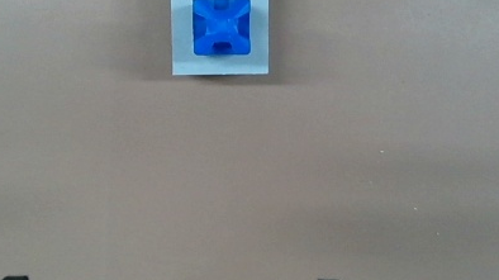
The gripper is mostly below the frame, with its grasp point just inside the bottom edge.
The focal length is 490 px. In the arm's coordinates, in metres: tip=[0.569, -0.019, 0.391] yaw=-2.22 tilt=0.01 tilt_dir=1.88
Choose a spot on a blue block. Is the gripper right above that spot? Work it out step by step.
Blue block: pixel (219, 25)
Going straight down, the gripper lands at: (207, 110)
Gap right in the picture: about 0.014 m
Gap up in the picture: about 0.089 m
Picture right, in the arm's axes = (cos(yaw), sin(yaw)) = (cos(-2.22), sin(-2.22)) = (-0.605, -0.797)
Picture up, in the arm's axes = (-sin(yaw), cos(yaw)) = (0.797, -0.605)
Move = gap right * picture right + gap up * picture up = 0.014 * (-0.605, -0.797) + 0.089 * (0.797, -0.605) = (0.062, -0.065) m
Goal = tip + move = (0.569, -0.019) + (0.062, -0.065) = (0.631, -0.084) m
Length of the move = sqrt(0.062^2 + (-0.065)^2) = 0.090 m
Lined up (within 0.02 m)? 0.090 >= 0.02, so no
